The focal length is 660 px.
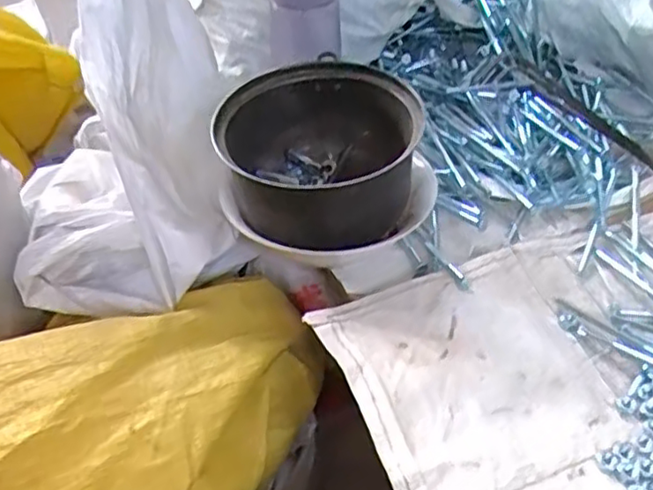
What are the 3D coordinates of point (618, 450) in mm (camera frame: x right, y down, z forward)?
(203, 143, 461)

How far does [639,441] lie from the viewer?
46.8 centimetres

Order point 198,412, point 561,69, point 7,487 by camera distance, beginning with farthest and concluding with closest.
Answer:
point 561,69 → point 198,412 → point 7,487

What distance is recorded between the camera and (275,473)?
621 mm

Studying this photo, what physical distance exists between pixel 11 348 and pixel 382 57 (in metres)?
0.625

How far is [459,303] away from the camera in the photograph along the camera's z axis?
556mm

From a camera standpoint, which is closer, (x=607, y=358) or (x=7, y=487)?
(x=7, y=487)

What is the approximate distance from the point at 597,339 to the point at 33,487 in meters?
0.436

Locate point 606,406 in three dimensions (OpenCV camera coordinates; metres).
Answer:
(0.209, 0.121, 0.494)

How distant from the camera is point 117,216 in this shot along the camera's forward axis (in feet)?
2.033

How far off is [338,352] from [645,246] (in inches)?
12.37

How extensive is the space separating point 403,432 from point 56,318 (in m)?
0.334

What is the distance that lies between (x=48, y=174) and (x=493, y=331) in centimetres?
50.7

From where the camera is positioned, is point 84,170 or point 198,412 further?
point 84,170

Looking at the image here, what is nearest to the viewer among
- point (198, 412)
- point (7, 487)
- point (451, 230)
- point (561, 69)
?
point (7, 487)

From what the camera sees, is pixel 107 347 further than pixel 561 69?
No

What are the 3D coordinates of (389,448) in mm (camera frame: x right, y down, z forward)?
(42, 135, 441)

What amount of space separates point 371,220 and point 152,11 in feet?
1.267

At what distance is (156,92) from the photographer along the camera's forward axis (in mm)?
718

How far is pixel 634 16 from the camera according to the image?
78.9cm

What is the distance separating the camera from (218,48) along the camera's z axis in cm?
82.4

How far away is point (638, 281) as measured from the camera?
1.955 feet

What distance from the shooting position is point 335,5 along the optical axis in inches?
28.08
